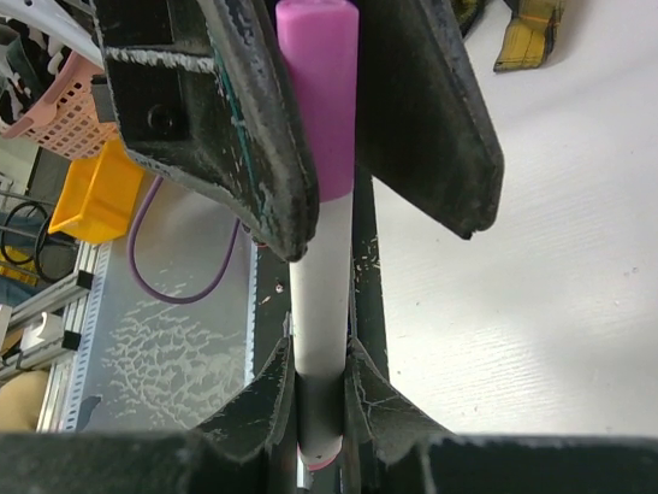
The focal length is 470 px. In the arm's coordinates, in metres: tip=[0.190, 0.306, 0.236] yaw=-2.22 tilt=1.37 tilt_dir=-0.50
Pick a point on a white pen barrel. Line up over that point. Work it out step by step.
White pen barrel: at (315, 336)
Spot straight below the gripper: (517, 431)
Gap right in the image ≈ 0.025 m (as if seen from straight overhead; perspective puts the point's pixel left of the landing spot)
Gap up in the image ≈ -0.013 m (as if seen from straight overhead; perspective puts the point's pixel above the landing spot)
Image right, in the arm's axes = (cos(yaw), sin(yaw)) = (cos(-2.22), sin(-2.22)) = (-0.605, -0.797)
Image up, in the arm's axes = (-sin(yaw), cos(yaw)) = (0.797, -0.605)
Move = gap right × image right + gap up × image up = 0.025 × (-0.605, -0.797) + (-0.013) × (0.797, -0.605) = (-0.025, -0.012) m
Goal = tip + move = (0.190, 0.306) + (-0.025, -0.012) = (0.165, 0.294) m
Length of the move = √((-0.025)² + (-0.012)²) = 0.028 m
Lined up before moving (within 0.02 m)? 0.028 ≥ 0.02, so no
